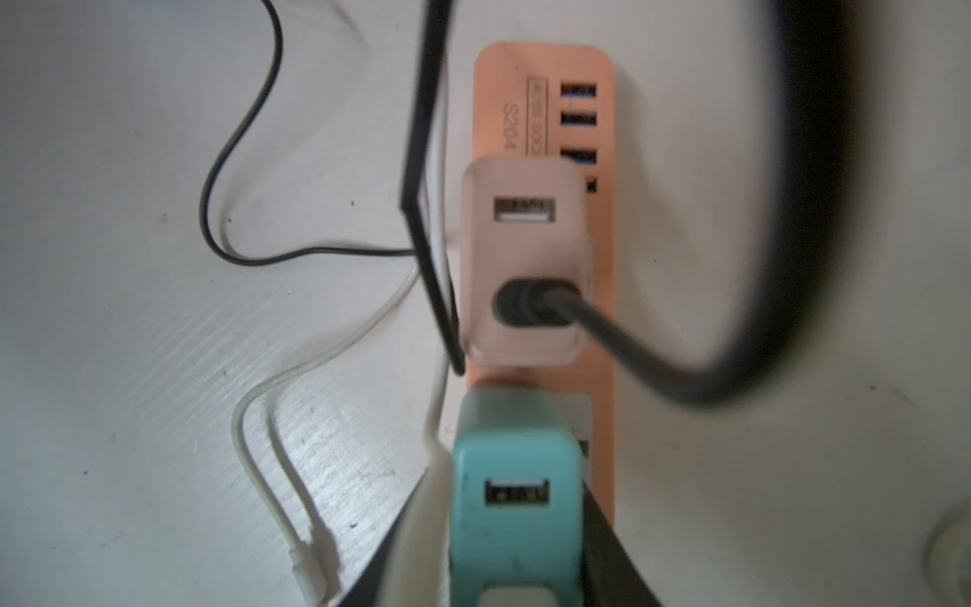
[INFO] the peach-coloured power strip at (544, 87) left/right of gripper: Right
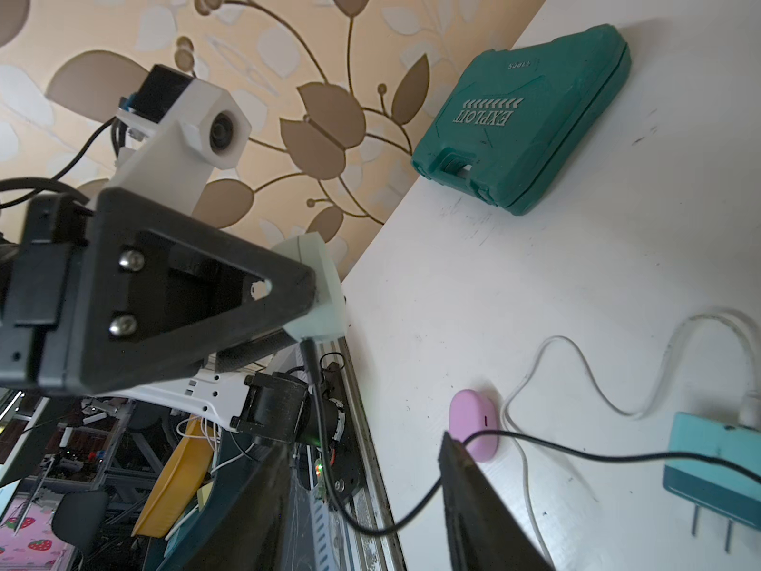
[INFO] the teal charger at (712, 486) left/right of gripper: Right
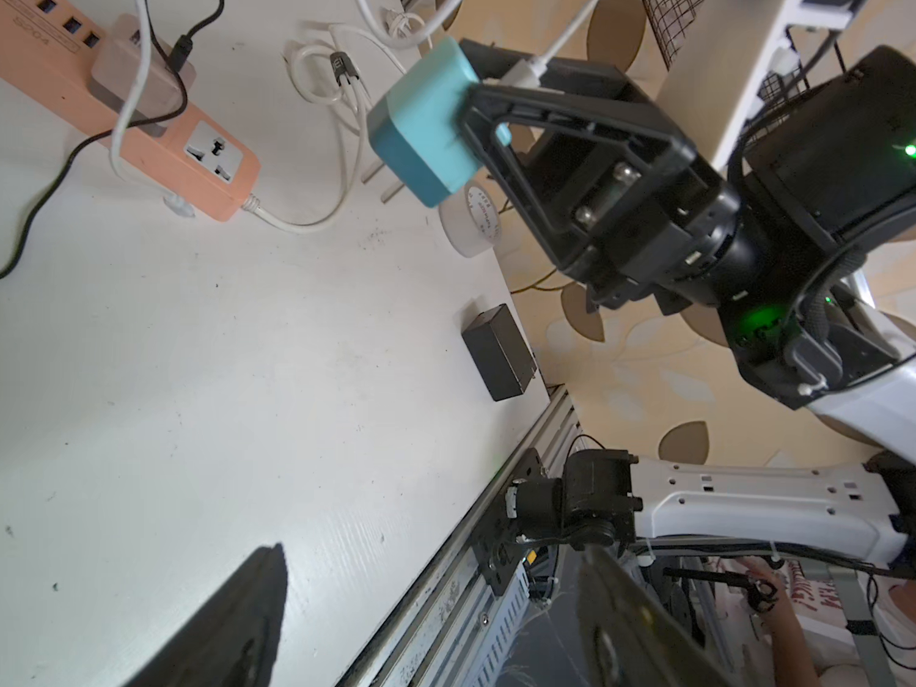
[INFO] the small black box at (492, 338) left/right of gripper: Right
